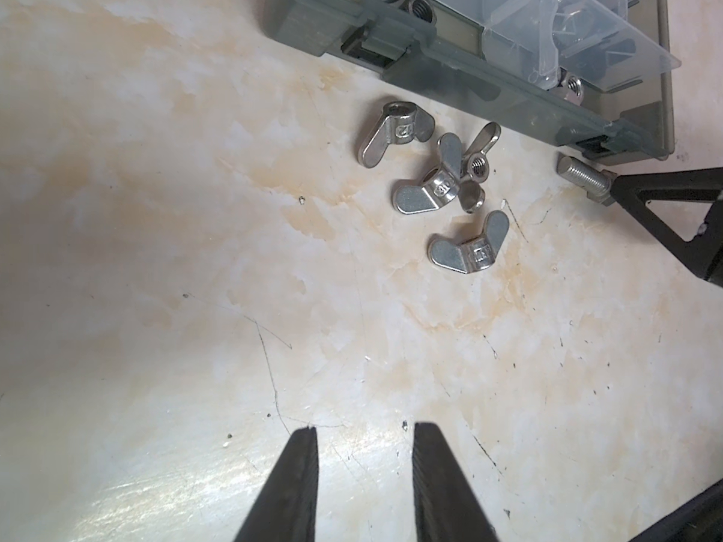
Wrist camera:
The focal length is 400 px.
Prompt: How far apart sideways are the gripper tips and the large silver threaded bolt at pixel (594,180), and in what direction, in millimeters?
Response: It's 174 mm right.

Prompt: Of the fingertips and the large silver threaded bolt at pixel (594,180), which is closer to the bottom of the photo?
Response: The fingertips are closer to the bottom edge than the large silver threaded bolt at pixel (594,180).

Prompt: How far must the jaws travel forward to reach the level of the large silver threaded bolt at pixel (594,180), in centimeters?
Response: 22 cm ahead.

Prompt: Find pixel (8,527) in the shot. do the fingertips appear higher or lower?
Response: The fingertips are higher in the shot.

